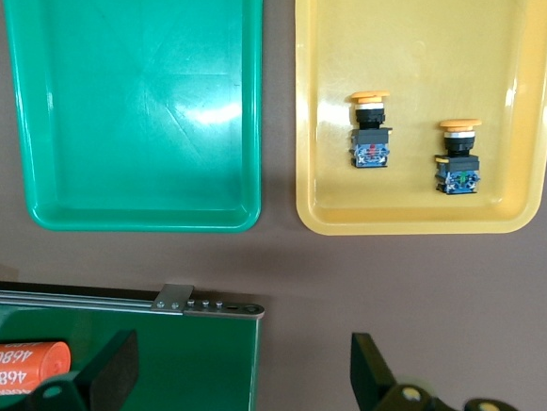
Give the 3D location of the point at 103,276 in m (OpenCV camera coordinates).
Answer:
(-0.202, 0.084, 0.427)

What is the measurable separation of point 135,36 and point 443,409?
414mm

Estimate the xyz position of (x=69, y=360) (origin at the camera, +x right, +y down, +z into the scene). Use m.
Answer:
(-0.212, 0.160, 0.371)

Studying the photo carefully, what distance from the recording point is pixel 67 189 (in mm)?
409

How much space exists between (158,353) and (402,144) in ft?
1.13

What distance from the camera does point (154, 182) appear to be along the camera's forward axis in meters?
0.41

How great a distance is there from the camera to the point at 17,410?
10.3cm

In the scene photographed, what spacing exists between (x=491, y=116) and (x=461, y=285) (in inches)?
7.77

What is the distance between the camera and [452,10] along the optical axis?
1.246 feet

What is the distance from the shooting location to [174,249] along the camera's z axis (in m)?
0.42

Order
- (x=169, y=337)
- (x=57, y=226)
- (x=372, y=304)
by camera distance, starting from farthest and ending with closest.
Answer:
(x=372, y=304), (x=57, y=226), (x=169, y=337)

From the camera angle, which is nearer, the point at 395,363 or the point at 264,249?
the point at 264,249

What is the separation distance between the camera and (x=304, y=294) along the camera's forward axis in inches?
17.09

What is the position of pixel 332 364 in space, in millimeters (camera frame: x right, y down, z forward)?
(74, 198, 451)

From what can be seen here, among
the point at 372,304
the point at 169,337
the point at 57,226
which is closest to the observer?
the point at 169,337

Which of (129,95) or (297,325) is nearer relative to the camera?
(129,95)

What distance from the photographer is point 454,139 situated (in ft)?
1.25

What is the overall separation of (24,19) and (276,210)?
0.32 meters

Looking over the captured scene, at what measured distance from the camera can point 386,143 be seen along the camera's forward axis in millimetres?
378

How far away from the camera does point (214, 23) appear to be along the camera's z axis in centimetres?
37.9

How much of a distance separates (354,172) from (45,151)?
0.34m

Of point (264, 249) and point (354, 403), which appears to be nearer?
point (264, 249)

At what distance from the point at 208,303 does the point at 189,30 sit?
28.5 cm
